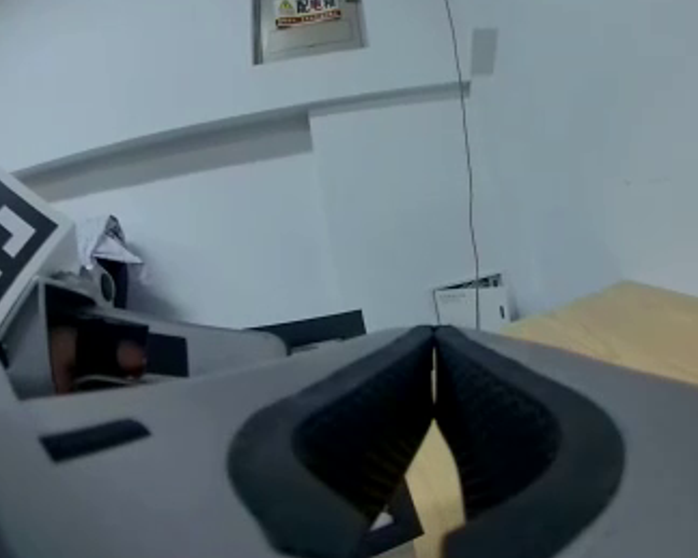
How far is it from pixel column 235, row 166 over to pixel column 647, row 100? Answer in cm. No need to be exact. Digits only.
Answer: 140
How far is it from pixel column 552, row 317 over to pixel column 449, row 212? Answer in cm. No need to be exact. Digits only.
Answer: 67
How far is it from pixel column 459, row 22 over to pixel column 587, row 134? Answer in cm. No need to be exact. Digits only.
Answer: 73
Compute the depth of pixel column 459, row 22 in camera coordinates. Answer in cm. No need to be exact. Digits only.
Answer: 92
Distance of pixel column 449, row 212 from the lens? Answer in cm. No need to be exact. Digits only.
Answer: 119
